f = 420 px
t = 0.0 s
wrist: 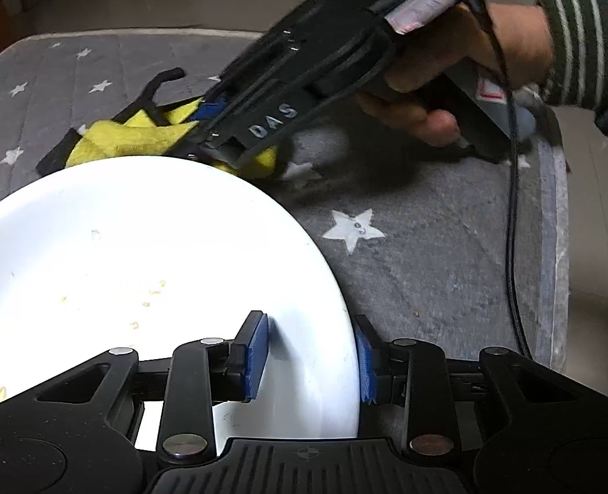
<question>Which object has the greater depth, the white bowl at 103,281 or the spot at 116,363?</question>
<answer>The white bowl at 103,281, it's more distant.</answer>
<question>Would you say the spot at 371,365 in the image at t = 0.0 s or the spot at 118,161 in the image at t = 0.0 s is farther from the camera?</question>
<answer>The spot at 118,161 in the image at t = 0.0 s is more distant.</answer>
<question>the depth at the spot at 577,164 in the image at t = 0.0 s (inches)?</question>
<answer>The camera is 47.5 inches from the spot at 577,164 in the image at t = 0.0 s.</answer>
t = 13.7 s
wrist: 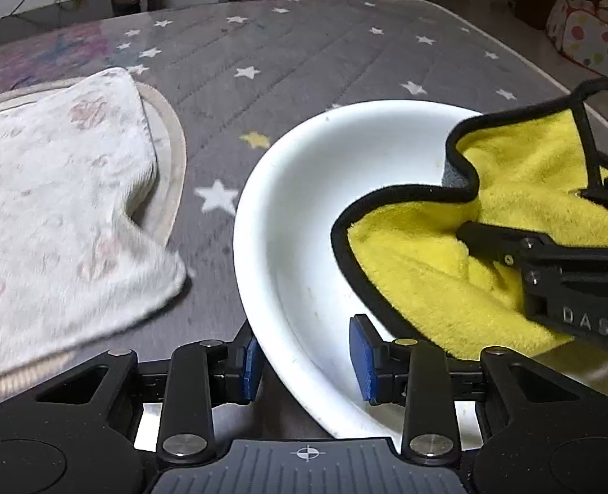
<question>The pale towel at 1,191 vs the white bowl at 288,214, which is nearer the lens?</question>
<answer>I'd say the white bowl.</answer>
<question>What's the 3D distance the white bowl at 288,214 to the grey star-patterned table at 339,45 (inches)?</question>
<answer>~11.9 inches</answer>
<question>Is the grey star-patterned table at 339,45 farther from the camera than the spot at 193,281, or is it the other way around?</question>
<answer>the grey star-patterned table at 339,45</answer>
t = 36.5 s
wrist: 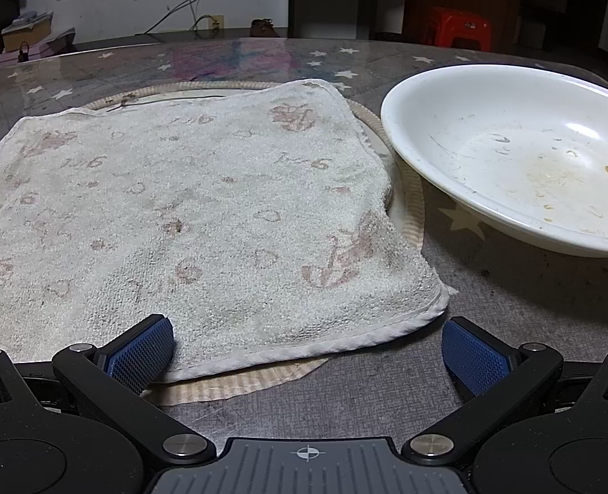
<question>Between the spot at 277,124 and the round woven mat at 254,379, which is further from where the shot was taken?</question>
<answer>My answer is the spot at 277,124.</answer>
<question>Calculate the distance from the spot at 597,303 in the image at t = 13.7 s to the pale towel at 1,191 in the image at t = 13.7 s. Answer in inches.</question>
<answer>Somewhere around 13.4 inches.</answer>
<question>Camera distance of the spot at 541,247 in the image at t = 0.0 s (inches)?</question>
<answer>The spot at 541,247 in the image at t = 0.0 s sits about 7.8 inches away.</answer>
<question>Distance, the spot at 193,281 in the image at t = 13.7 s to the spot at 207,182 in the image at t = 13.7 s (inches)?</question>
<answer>Straight line: 2.9 inches.</answer>
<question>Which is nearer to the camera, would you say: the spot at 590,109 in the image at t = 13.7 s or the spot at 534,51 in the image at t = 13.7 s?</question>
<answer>Going with the spot at 590,109 in the image at t = 13.7 s.</answer>
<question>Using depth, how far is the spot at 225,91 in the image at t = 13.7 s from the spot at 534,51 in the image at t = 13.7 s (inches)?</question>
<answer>approx 114.5 inches</answer>
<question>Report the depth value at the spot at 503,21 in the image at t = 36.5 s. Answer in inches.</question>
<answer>Around 79.0 inches.</answer>
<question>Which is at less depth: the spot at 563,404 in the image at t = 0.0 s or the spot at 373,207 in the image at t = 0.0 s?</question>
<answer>The spot at 563,404 in the image at t = 0.0 s is the nearer one.</answer>
